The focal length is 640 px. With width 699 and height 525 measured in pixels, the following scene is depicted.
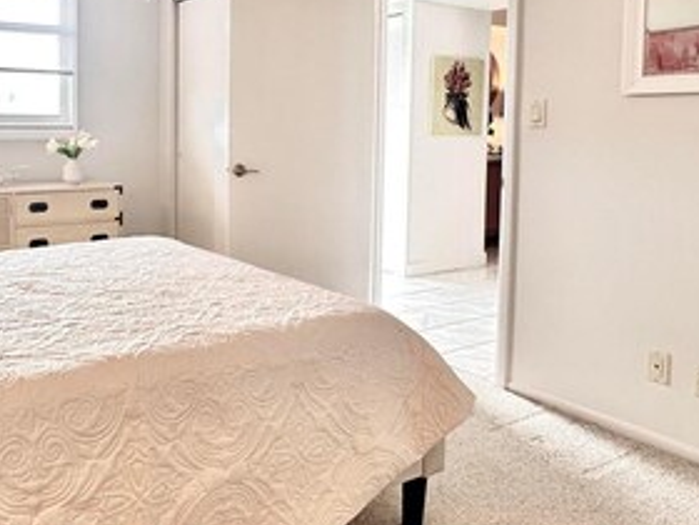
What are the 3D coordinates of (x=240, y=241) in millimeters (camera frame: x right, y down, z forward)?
(-611, -125, 3490)

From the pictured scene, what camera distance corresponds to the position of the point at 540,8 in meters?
2.83

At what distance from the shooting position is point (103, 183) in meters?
3.88

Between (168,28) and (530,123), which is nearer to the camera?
(530,123)

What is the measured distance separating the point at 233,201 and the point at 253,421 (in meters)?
2.06

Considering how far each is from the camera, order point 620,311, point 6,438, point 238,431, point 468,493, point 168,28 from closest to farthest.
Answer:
point 6,438 → point 238,431 → point 468,493 → point 620,311 → point 168,28

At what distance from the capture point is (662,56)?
8.41ft

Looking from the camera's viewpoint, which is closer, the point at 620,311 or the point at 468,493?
the point at 468,493

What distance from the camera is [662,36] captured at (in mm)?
2553

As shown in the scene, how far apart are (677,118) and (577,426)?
48.3 inches

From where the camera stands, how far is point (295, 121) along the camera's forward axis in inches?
136

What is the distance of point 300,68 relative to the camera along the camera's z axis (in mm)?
3406

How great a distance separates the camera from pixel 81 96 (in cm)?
395

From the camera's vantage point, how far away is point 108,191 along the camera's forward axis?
3.75 metres

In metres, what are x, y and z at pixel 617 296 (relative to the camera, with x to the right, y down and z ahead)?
(0.97, 0.09, 2.84)

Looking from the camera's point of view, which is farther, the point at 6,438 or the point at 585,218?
the point at 585,218

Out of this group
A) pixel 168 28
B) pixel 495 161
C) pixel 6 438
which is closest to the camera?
pixel 6 438

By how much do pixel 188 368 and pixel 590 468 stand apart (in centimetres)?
168

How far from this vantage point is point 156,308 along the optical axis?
5.67ft

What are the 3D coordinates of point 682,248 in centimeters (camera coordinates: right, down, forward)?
(112, -9, 265)

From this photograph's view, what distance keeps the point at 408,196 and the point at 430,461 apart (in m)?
3.54

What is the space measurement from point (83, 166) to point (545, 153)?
2860 millimetres

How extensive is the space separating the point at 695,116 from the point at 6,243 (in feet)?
10.6
